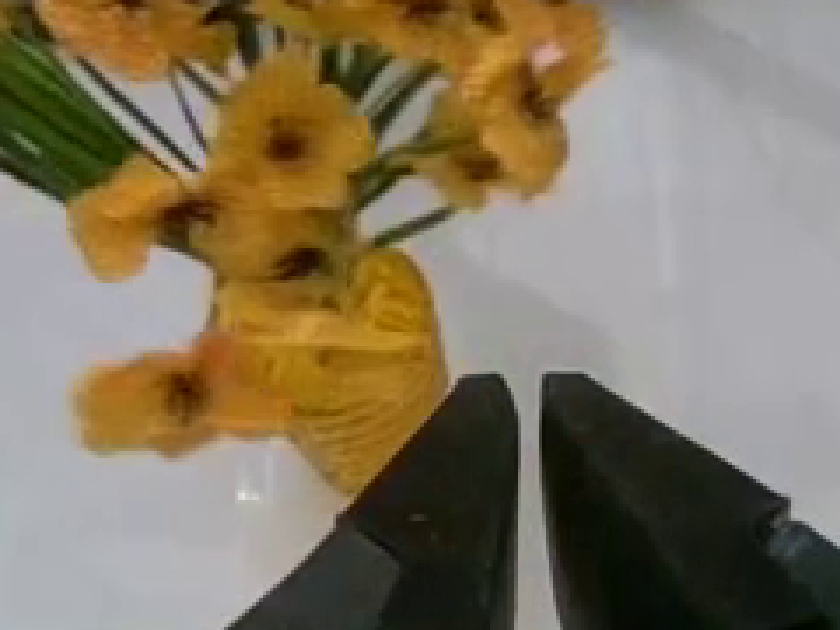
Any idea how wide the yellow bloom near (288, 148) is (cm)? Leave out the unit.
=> 2.9
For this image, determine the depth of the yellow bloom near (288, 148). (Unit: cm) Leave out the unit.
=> 22.8
